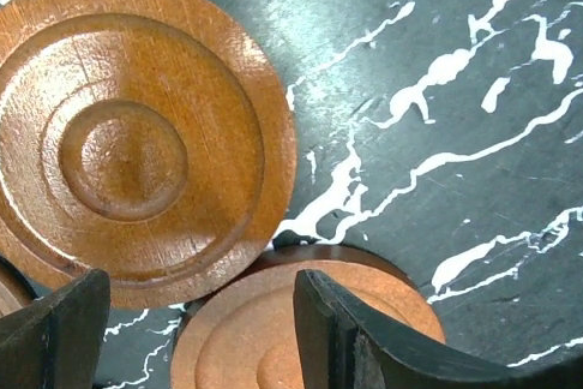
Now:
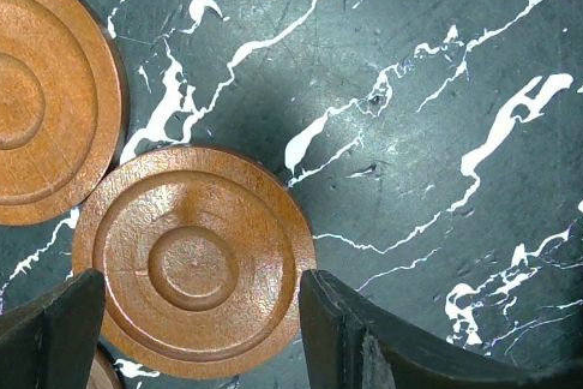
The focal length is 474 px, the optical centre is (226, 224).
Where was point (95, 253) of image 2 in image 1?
[204, 348]
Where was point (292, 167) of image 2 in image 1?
[438, 285]
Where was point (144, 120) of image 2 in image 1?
[295, 211]
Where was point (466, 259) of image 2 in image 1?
hidden
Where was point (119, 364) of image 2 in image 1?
out of view
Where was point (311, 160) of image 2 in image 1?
[461, 282]
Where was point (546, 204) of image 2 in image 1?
out of view
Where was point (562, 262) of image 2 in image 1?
out of view
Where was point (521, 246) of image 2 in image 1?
out of view
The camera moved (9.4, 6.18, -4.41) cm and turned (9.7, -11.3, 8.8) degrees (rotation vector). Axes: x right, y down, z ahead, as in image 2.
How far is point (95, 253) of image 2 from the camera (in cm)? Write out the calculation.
Same point in image 1: (204, 348)
Lens distortion: small
Corrected for the turn = (204, 348) rotated by (-9.7, 11.3, -8.8) degrees = (327, 436)
Shift in x = 327 - 95 = 232 px
Pixels from centre = 327 - 226 = 101 px
Depth = (focal length * move right - pixels from centre * move ahead) / shift = (474 * 9.4 - 101 * (-4.41)) / 232 = (4455.6 - (-445.41)) / 232 = 4901.01 / 232 = 21.1 cm
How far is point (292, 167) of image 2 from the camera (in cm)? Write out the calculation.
Same point in image 1: (438, 285)
Lens distortion: small
Corrected for the turn = (438, 285) rotated by (-9.7, 11.3, -8.8) degrees = (588, 335)
Shift in x = 588 - 292 = 296 px
Pixels from centre = 588 - 226 = 362 px
Depth = (focal length * move right - pixels from centre * move ahead) / shift = (474 * 9.4 - 362 * (-4.41)) / 296 = (4455.6 - (-1596.42)) / 296 = 6052.02 / 296 = 20.4 cm
